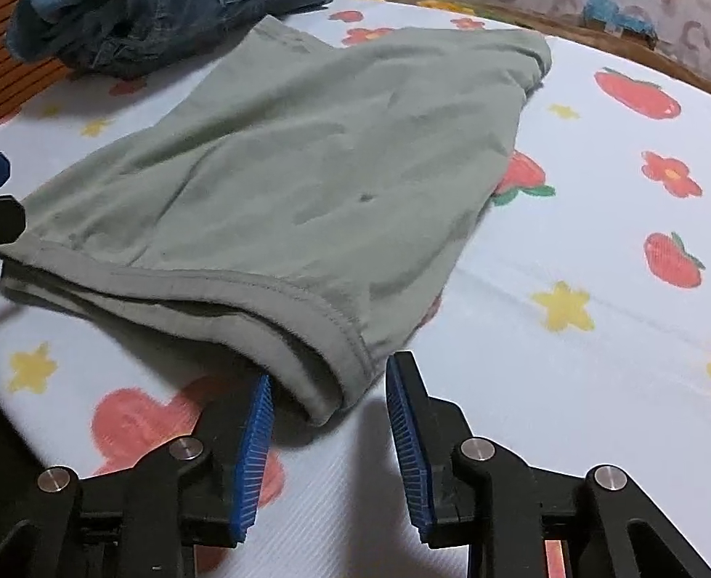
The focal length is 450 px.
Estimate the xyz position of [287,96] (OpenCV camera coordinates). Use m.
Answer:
(-0.035, -0.102, 0.227)

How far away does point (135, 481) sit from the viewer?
0.07 meters

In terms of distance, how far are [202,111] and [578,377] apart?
0.723ft

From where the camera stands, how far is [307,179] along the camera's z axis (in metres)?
0.19

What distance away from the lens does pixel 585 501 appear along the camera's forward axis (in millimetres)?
71

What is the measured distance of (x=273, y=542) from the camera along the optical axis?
0.357 feet

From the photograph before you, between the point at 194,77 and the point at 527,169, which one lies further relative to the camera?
the point at 194,77

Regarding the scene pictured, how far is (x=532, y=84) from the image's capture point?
25.1 cm

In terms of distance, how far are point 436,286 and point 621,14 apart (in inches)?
73.51

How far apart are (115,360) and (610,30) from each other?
5.823 feet

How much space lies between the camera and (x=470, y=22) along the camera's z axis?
0.34 m

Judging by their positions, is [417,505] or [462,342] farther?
[462,342]

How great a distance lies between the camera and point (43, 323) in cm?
15.3

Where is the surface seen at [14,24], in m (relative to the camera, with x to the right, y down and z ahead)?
(-0.251, -0.193, 0.226)

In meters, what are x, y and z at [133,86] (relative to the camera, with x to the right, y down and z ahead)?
(-0.161, -0.147, 0.284)

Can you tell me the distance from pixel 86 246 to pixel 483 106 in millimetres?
201

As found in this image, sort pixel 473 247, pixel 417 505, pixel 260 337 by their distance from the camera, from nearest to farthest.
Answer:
pixel 417 505 < pixel 260 337 < pixel 473 247

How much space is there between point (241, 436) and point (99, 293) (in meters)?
0.10

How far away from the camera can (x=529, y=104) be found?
24.3 centimetres

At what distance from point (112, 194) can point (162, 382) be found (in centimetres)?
10.1

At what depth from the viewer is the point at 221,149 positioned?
7.89 inches

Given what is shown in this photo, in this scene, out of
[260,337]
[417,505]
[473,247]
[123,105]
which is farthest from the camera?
[123,105]

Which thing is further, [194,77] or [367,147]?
[194,77]
